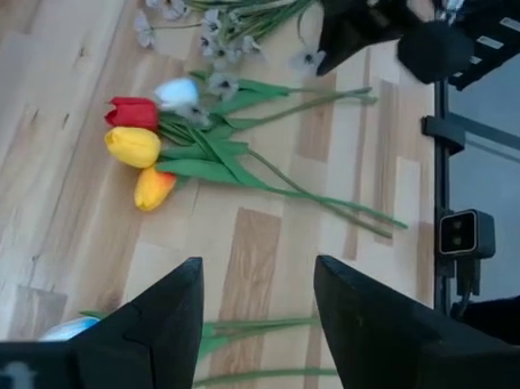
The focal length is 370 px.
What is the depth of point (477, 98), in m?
1.774
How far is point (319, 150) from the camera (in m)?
0.414
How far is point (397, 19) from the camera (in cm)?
29.3
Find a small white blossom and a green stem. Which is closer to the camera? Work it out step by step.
Small white blossom: pixel (223, 83), depth ≈ 40.3 cm
Green stem: pixel (233, 378), depth ≈ 32.7 cm
Depths: 32.7 < 40.3
Answer: green stem
